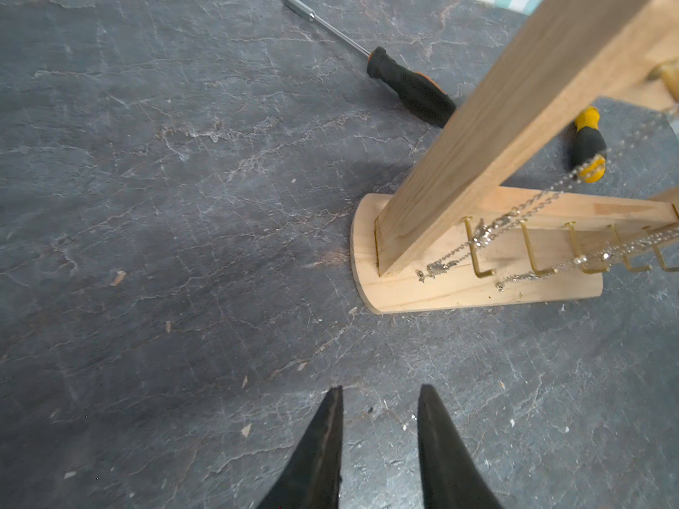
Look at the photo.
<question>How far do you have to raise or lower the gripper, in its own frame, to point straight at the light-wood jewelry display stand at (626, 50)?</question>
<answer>Up by 9.6 centimetres.</answer>
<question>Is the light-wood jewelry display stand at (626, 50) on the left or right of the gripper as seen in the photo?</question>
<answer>Right.</answer>
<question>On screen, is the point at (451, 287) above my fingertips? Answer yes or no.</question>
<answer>Yes.</answer>
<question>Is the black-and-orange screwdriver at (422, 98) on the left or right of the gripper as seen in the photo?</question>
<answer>Right.</answer>
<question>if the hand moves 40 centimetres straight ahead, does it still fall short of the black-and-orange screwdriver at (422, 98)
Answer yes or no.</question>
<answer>No.</answer>
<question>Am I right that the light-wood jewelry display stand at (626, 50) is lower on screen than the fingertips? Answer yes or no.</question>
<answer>No.</answer>
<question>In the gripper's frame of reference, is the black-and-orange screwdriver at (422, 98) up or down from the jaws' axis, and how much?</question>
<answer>Up by 8.4 centimetres.</answer>
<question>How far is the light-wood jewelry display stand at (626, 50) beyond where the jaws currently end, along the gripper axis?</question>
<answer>Approx. 1.3 centimetres.</answer>
